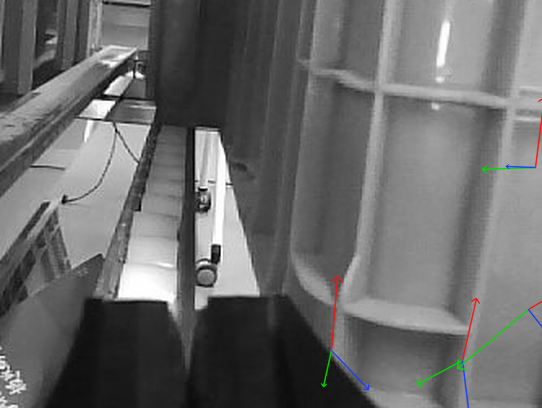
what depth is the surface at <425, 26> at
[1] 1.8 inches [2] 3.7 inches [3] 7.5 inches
[3]
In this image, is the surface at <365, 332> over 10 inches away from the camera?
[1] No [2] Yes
[1]
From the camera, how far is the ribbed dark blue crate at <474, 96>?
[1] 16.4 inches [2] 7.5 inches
[2]
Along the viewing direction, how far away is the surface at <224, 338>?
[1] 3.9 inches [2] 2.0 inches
[1]
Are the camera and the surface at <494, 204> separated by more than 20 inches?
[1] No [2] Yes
[1]
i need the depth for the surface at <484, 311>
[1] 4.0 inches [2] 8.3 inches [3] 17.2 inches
[2]
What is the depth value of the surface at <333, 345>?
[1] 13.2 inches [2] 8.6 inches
[2]
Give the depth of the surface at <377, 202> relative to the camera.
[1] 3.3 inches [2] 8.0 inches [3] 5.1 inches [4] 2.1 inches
[2]
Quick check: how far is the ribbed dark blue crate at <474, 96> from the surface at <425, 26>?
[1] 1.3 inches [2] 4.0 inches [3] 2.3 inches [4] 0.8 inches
[4]
